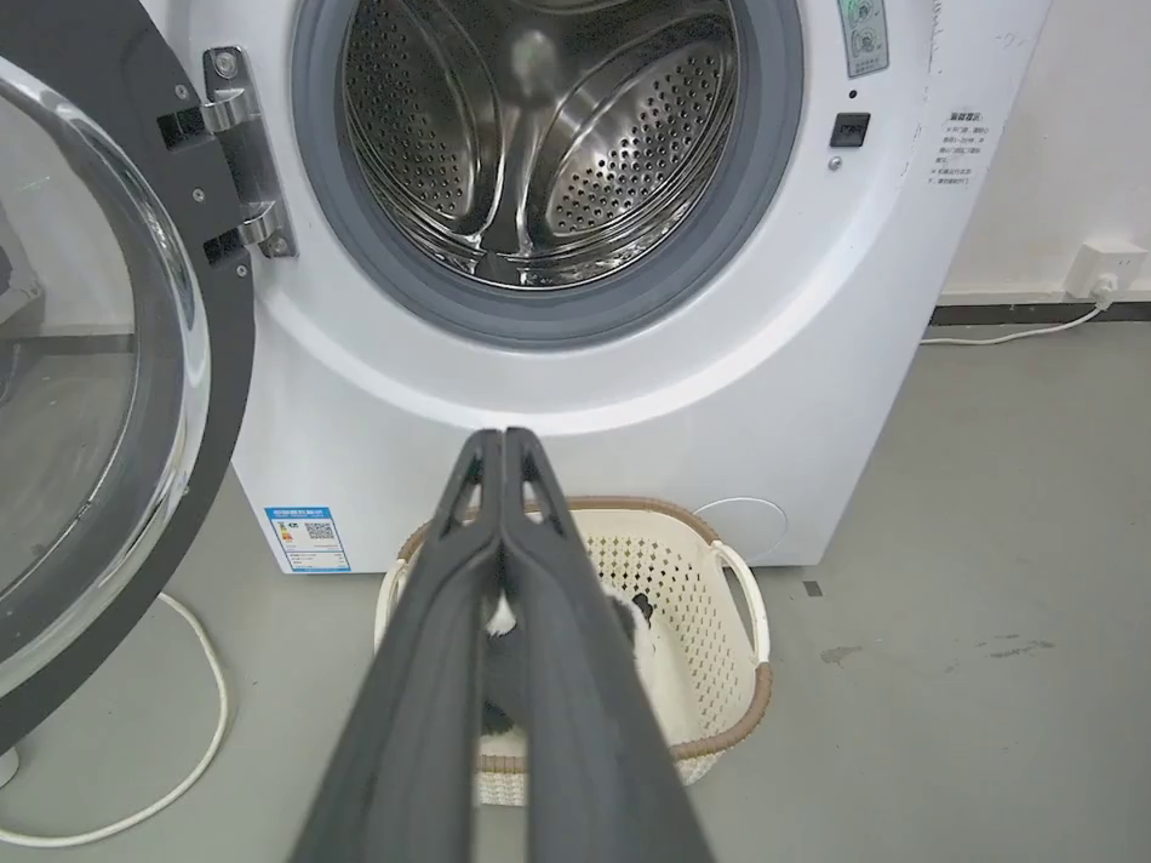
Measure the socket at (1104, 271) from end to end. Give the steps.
Physical size ≈ 10.1 cm
Opposite edges: (1093, 298), (1118, 240)
Apparent size = √((1118 - 1093)² + (298 - 240)²) = 63 px
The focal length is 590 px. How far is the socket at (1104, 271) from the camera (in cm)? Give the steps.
Distance = focal length × physical size / apparent size = 590 × 10.1 / 63 = 94.6 cm
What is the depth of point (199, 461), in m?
0.391
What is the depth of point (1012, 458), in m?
0.793
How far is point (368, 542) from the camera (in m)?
0.630
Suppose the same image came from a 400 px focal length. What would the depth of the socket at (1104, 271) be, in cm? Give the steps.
Distance = focal length × physical size / apparent size = 400 × 10.1 / 63 = 64.1 cm
